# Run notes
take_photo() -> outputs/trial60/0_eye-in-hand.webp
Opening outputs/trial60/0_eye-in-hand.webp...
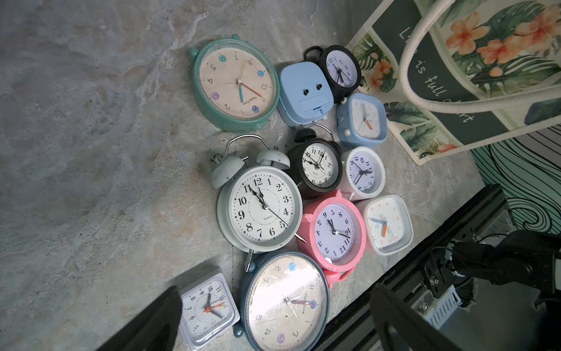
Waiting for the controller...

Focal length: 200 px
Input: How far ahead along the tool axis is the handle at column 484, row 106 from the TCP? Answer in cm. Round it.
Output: Looks like 23 centimeters.
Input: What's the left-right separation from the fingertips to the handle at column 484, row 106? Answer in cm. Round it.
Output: It comes to 29 centimeters to the right.
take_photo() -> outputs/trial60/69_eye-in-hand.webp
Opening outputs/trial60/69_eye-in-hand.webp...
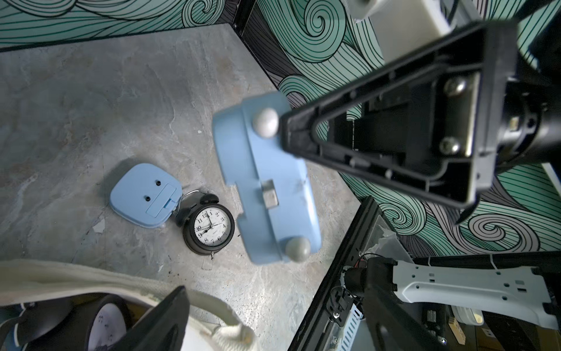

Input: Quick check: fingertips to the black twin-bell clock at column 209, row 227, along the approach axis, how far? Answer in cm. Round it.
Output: 23 centimeters.
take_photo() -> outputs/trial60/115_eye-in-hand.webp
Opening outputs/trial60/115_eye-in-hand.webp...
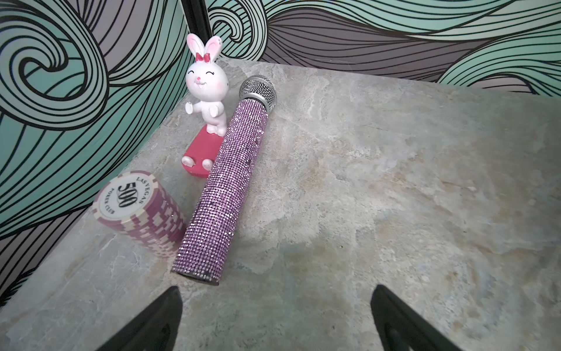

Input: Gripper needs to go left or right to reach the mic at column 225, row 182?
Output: Looks like left.
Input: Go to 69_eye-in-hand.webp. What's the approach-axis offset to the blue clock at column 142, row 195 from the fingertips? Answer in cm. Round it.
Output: Roughly 22 centimeters ahead of the tips.
